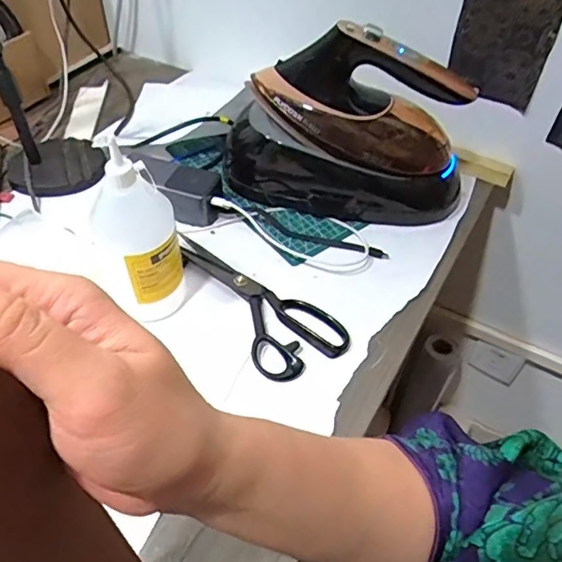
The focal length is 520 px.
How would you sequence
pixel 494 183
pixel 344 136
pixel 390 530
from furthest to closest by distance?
pixel 494 183, pixel 344 136, pixel 390 530

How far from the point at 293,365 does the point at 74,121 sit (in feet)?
1.87

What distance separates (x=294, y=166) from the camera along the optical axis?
2.210 feet

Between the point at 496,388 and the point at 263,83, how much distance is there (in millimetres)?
809

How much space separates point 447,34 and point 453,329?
1.882ft

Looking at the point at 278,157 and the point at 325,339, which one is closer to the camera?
the point at 325,339

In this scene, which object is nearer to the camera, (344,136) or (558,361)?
(344,136)

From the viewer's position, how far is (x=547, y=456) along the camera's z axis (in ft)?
1.18

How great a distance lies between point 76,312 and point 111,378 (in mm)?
30

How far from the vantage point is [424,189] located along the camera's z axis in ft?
2.20

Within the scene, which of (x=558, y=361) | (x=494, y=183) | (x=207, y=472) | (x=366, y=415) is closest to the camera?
(x=207, y=472)

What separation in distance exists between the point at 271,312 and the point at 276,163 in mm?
220

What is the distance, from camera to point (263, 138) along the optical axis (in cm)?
66.4

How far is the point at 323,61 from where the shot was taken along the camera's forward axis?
0.58 m

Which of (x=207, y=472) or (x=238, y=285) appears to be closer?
(x=207, y=472)

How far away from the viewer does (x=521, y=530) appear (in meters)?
0.26

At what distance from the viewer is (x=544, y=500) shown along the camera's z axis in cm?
26.8

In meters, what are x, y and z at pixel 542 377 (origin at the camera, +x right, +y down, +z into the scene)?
(0.509, 0.187, 1.017)

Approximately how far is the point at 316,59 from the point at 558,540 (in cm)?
50.9

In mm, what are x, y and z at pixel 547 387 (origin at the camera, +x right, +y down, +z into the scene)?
(523, 208, 1026)

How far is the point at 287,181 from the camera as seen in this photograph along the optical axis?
0.68 meters

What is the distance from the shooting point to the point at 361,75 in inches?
25.96

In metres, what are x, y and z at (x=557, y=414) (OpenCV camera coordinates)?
(0.564, 0.272, 1.066)
